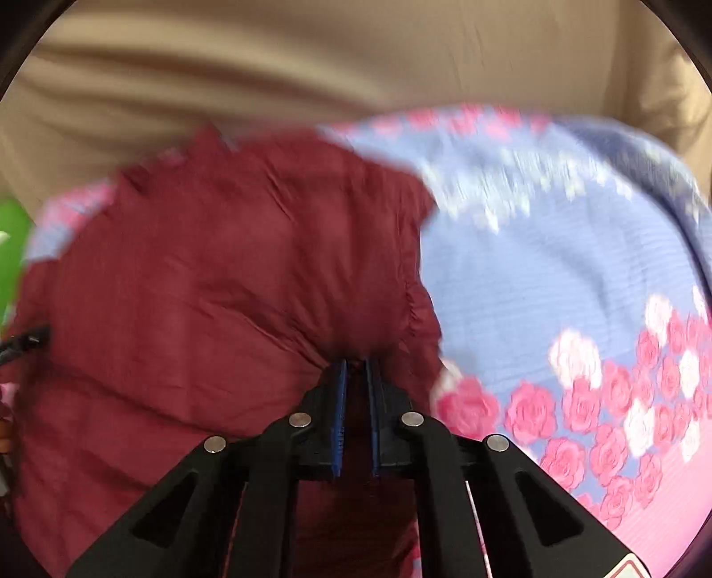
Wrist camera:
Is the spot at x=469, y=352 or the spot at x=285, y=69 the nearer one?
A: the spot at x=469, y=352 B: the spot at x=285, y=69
A
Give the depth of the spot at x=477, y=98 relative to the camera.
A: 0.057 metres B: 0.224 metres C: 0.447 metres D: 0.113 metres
B
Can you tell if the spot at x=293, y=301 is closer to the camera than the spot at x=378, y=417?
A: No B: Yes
A
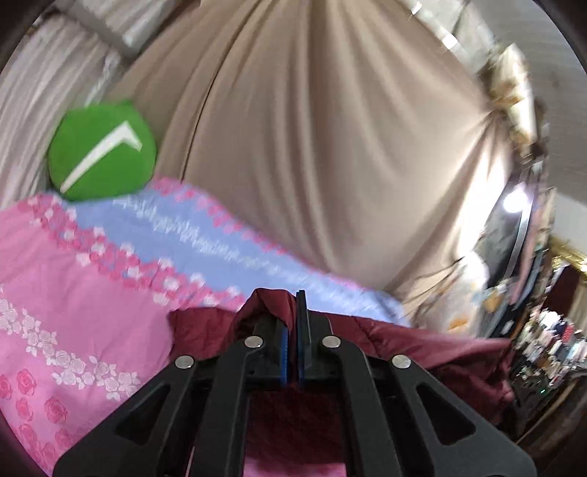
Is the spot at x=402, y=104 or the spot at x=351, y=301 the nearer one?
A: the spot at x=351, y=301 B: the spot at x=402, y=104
B
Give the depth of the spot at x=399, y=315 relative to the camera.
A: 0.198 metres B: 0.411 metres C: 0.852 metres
C
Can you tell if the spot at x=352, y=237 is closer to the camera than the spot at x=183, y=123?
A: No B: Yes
A
